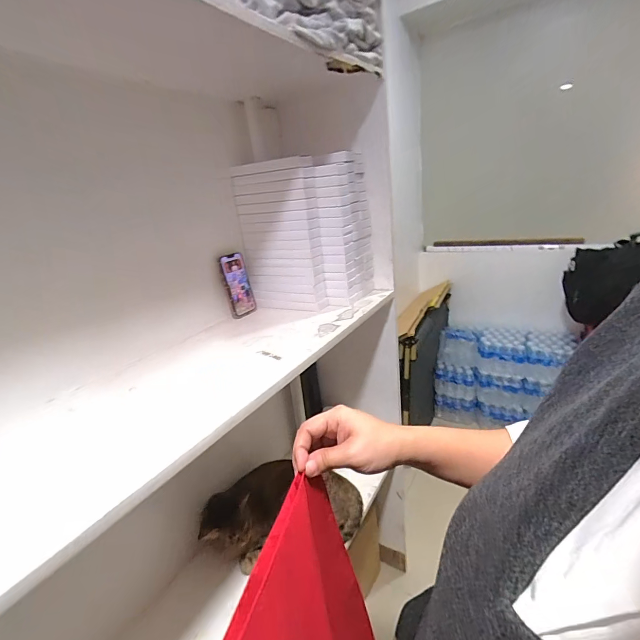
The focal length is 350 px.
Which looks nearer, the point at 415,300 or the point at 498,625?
the point at 498,625

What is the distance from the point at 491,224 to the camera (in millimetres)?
1999

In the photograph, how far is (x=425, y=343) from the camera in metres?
1.969

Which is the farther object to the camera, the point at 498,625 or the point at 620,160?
the point at 620,160

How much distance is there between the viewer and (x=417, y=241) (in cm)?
210.4

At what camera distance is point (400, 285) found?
207.8cm

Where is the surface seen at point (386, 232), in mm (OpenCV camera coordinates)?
(176, -232, 930)

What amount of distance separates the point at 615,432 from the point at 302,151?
3.965ft

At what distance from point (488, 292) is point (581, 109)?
903mm

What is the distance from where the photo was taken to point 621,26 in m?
1.240

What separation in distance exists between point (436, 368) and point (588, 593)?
191.5cm

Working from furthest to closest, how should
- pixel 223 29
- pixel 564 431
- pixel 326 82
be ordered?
pixel 326 82 > pixel 223 29 > pixel 564 431

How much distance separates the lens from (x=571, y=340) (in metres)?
1.723

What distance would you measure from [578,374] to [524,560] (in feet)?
0.443

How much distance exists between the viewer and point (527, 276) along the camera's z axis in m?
1.845

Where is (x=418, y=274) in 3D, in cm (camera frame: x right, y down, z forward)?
(59.2, -27.5, 209.4)

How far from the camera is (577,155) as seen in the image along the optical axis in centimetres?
165.3

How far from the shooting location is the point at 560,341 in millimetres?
1712

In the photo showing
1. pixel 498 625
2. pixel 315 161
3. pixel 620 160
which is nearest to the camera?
pixel 498 625

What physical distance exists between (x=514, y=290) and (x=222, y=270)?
5.554 feet

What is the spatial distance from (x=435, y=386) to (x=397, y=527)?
95.5 centimetres

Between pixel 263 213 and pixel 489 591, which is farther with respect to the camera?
pixel 263 213

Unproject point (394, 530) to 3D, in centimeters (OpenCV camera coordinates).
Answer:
(26.7, 75.2, 125.1)
